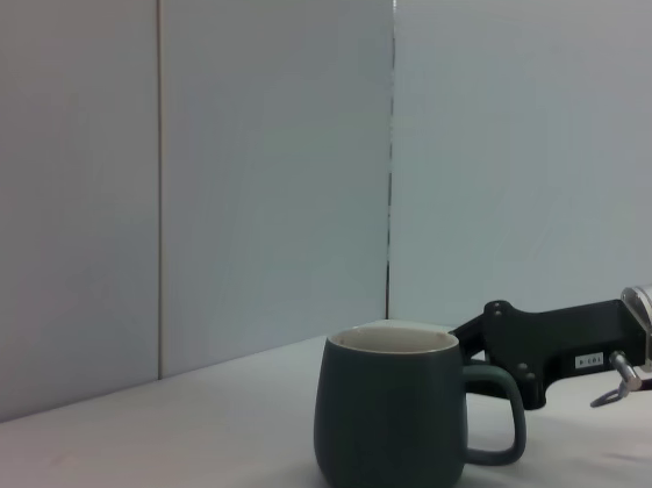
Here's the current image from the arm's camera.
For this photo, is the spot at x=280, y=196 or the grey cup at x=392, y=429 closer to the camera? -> The grey cup at x=392, y=429, by the look of it.
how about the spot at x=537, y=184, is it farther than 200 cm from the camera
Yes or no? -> no
